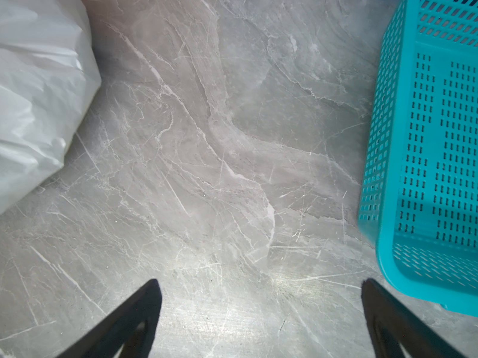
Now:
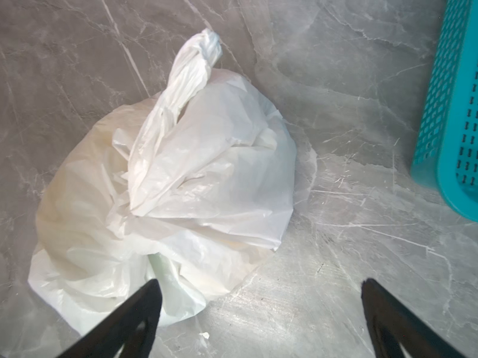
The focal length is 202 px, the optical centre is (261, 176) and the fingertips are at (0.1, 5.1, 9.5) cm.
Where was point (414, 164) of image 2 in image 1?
[360, 216]
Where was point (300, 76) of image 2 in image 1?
[255, 131]
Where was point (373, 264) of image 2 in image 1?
[330, 314]
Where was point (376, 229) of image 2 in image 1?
[331, 279]
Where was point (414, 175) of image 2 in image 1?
[360, 226]
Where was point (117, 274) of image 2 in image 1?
out of view
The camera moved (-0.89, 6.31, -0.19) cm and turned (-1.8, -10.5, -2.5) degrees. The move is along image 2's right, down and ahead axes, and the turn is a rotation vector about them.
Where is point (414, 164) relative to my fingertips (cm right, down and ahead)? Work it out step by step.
Match in image 1: (360, 216)
Lens distortion: small, but non-square pixels can throw off triangulation
Depth ≈ 23.7 cm
Right of the camera ≈ 18.0 cm
Down from the camera ≈ -1.2 cm
From the fingertips = (right, down, depth) − fingertips = (18.0, -1.2, 23.7) − (0.1, 5.1, 9.5) = (17.9, -6.3, 14.2) cm
If I closed now, would that point be between the fingertips? no
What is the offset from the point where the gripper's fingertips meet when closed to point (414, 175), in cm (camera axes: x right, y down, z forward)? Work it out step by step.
Match in image 1: (360, 226)
Lens distortion: small, but non-square pixels can throw off triangulation
Depth ≈ 23.7 cm
Right of the camera = (x − centre x) × depth / focal length = (414 − 261) × 23.7 / 202 = 18.0 cm
Down from the camera = (y − centre y) × depth / focal length = (175 − 176) × 23.7 / 202 = -0.1 cm
From the fingertips = (right, down, depth) − fingertips = (18.0, -0.1, 23.7) − (0.1, 5.1, 9.5) = (17.9, -5.2, 14.2) cm
If I closed now, would that point be between the fingertips? no
